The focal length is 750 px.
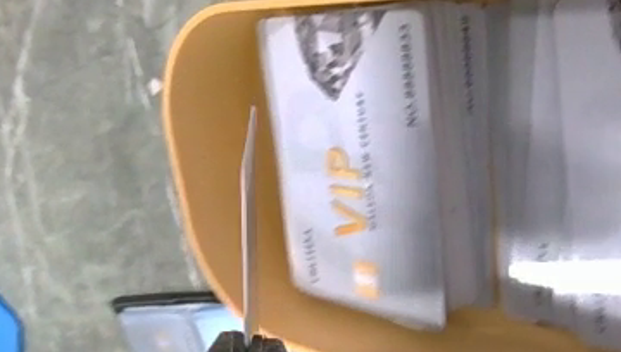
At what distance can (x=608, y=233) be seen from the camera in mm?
177

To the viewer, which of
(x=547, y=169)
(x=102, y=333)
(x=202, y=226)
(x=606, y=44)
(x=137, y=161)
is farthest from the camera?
(x=102, y=333)

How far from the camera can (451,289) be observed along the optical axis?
19.9cm

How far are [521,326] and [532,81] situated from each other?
0.07m

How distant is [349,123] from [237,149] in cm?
5.2

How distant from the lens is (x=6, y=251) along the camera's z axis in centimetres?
47.3

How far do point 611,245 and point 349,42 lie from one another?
0.266 feet

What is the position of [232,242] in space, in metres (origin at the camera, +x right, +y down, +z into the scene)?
(-0.026, 0.022, 0.244)

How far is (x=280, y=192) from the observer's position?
0.23 metres

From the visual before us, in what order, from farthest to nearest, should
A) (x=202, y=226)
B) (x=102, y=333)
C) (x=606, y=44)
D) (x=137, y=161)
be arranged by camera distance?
1. (x=102, y=333)
2. (x=137, y=161)
3. (x=202, y=226)
4. (x=606, y=44)

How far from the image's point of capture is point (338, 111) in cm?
20.5

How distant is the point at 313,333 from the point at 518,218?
68mm

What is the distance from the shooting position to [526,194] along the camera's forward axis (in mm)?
195

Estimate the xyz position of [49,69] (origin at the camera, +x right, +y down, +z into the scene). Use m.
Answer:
(-0.125, -0.050, 0.360)

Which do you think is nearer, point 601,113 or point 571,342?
point 601,113

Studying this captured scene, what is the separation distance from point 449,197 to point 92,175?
0.724 feet

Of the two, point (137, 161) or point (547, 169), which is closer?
point (547, 169)

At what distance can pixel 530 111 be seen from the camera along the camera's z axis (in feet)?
0.62

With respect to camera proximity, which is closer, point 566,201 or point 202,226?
point 566,201

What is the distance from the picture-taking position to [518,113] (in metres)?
0.19

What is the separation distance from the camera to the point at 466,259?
200 millimetres

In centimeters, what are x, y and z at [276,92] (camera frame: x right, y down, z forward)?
(-1.0, -2.4, 22.1)

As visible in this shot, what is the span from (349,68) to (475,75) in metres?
0.03
